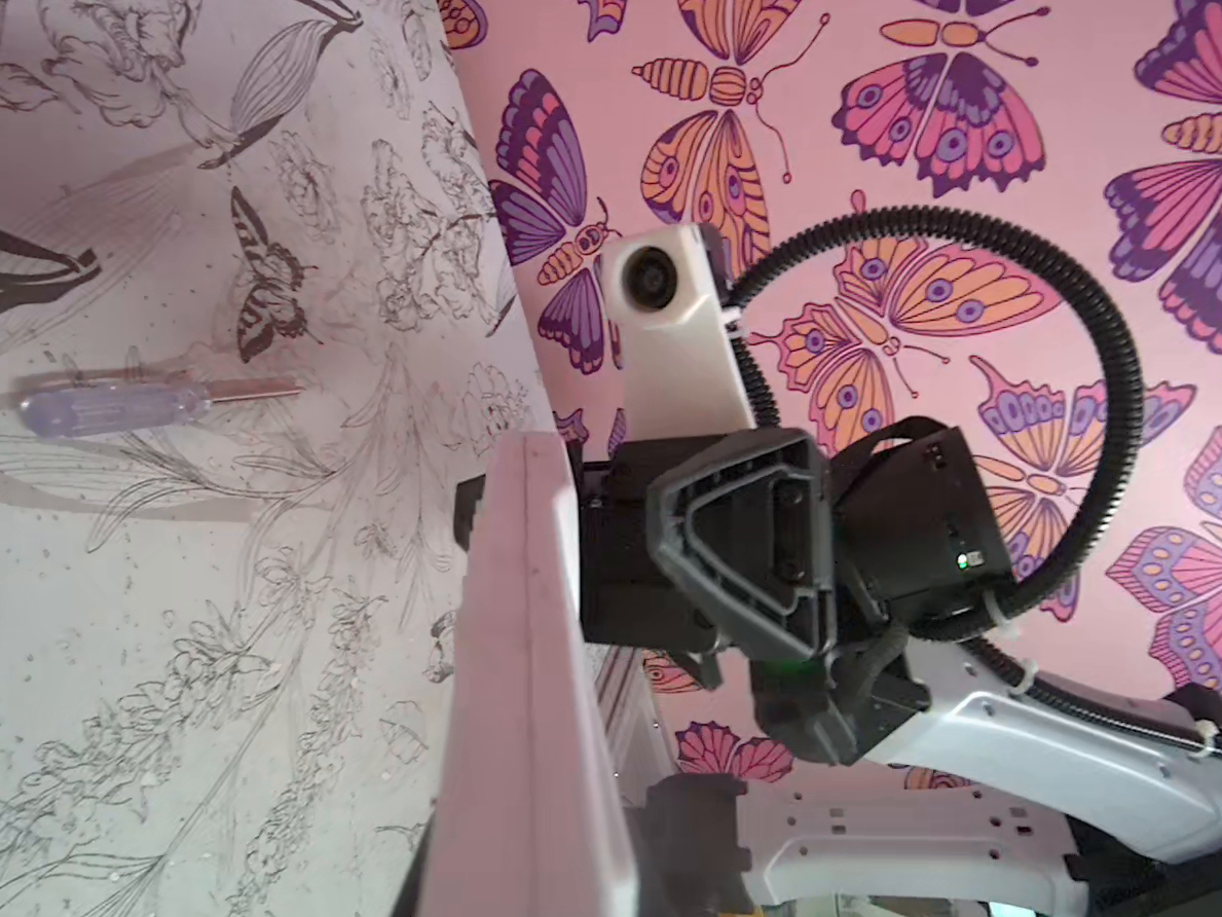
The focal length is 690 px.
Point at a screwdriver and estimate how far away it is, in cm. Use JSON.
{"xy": [111, 406], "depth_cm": 27.2}
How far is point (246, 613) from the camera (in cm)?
32.6
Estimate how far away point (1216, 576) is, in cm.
61.1
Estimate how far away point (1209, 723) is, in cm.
36.5
